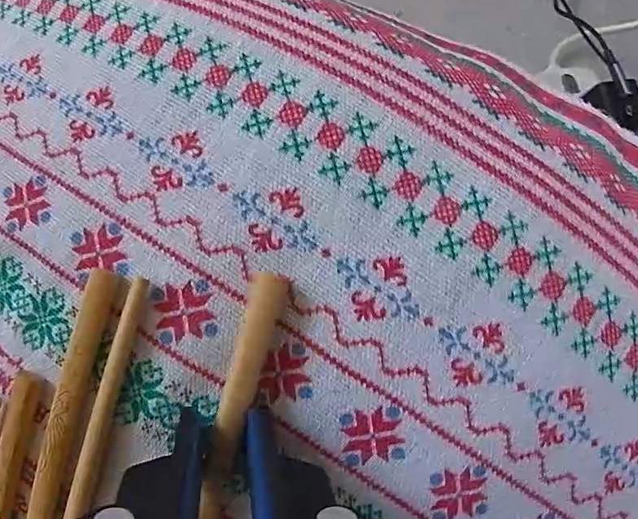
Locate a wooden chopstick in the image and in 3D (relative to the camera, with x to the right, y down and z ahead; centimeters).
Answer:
[251,350], at (-1.6, 2.2, 11.7)

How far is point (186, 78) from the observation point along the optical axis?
125 millimetres

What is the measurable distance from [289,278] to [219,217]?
0.023m

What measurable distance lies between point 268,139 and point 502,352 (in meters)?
0.078

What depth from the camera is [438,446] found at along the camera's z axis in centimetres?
11.8

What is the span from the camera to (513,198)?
120 millimetres

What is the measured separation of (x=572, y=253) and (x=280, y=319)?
77mm

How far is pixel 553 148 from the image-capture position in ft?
0.409

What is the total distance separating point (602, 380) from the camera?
117 mm

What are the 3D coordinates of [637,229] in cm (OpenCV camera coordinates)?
(9.0, -1.0, 12.0)

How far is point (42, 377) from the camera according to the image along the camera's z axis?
12.2 centimetres

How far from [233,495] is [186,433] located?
2.7 centimetres

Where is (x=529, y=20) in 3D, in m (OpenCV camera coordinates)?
(0.201, -0.217, 0.396)

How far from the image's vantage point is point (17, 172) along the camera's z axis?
0.126 meters

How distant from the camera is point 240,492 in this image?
0.390 ft
